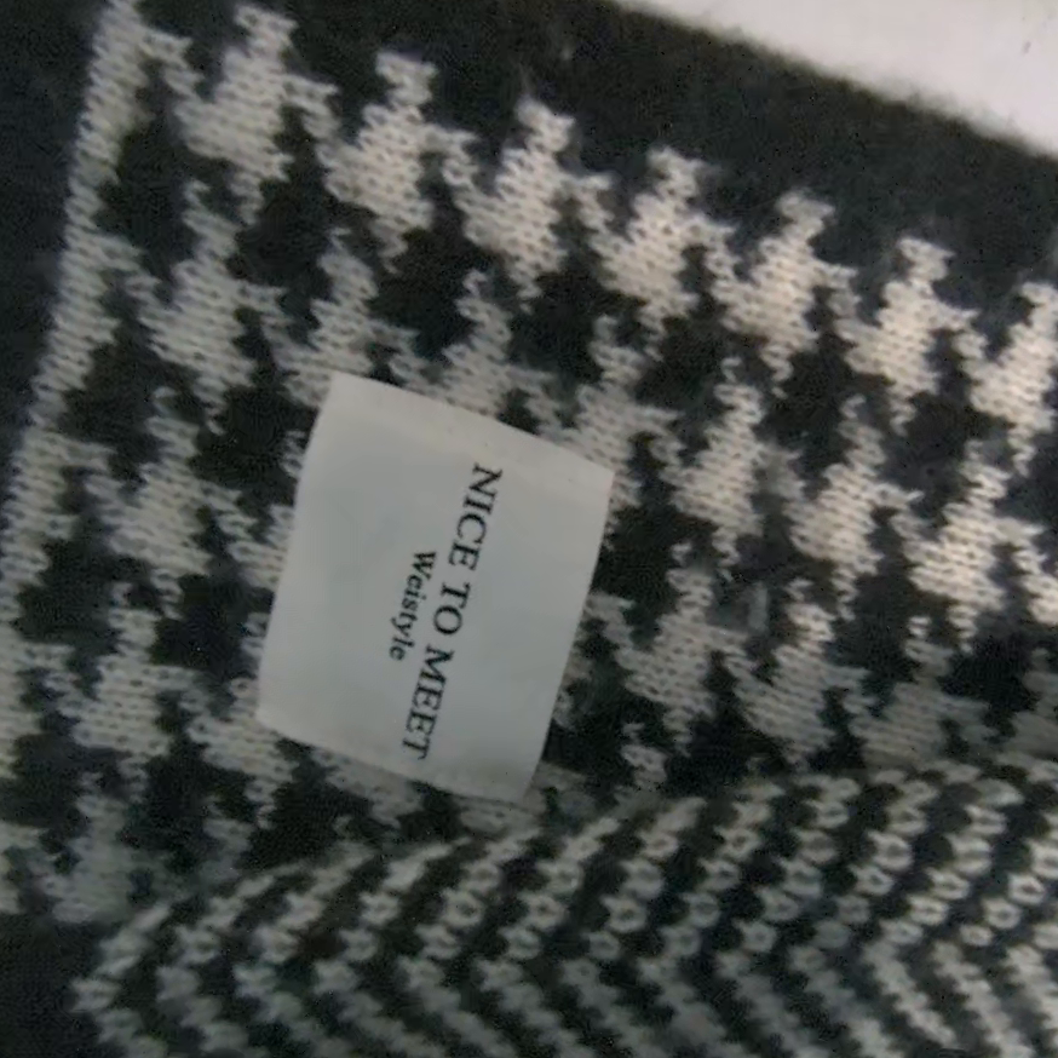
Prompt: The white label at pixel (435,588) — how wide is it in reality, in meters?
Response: 0.042 m

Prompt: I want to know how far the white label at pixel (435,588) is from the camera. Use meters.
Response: 0.115 m

